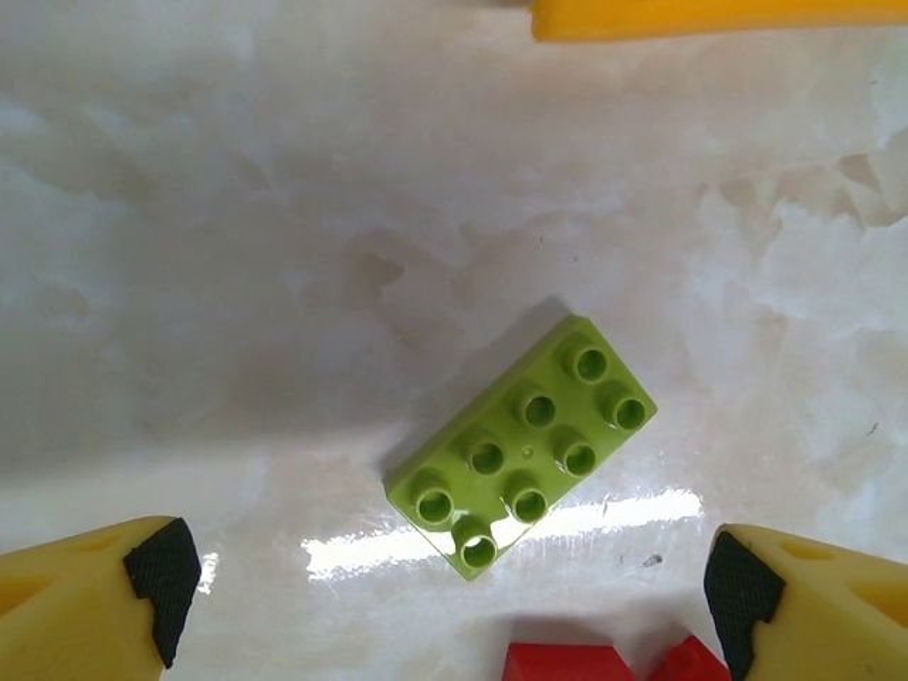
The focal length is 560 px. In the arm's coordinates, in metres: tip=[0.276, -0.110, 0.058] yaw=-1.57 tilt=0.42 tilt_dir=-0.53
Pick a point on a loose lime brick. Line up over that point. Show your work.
Loose lime brick: pixel (521, 443)
Spot straight below the gripper: (415, 478)
Gap right in the image: about 0.025 m
Gap up in the image: about 0.007 m
Image right, in the arm's axes = (cos(yaw), sin(yaw)) = (cos(-1.57), sin(-1.57)) = (0.001, -1.000)
Image up, in the arm's axes = (-sin(yaw), cos(yaw)) = (1.000, 0.001)
Move = gap right * image right + gap up * image up = 0.025 * (0.001, -1.000) + 0.007 * (1.000, 0.001) = (0.007, -0.025) m
Goal = tip + move = (0.276, -0.110) + (0.007, -0.025) = (0.283, -0.135) m
Length of the move = sqrt(0.007^2 + (-0.025)^2) = 0.026 m
Already lined up (within 0.02 m)? 0.026 >= 0.02, so no
